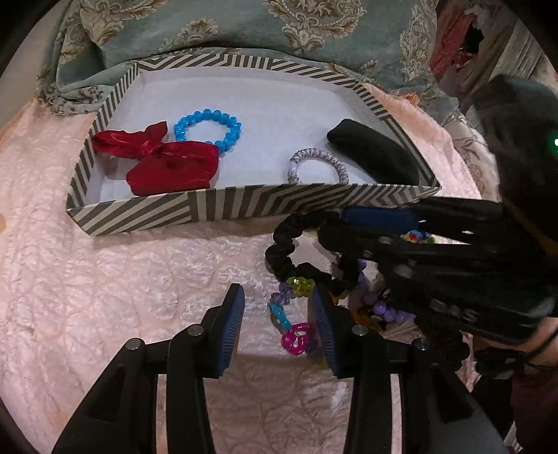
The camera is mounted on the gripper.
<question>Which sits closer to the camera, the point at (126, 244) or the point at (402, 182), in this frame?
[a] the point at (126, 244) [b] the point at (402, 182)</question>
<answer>a</answer>
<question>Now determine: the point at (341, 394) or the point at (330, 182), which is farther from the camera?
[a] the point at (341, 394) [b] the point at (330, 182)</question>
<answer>b</answer>
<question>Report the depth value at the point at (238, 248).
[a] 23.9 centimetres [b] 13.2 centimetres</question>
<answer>b</answer>
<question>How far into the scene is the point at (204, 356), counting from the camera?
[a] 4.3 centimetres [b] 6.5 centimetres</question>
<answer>b</answer>
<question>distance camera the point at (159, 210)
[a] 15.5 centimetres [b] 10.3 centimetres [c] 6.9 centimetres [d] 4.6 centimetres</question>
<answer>b</answer>
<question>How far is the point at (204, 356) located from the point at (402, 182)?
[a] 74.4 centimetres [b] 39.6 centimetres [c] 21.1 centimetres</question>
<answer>c</answer>
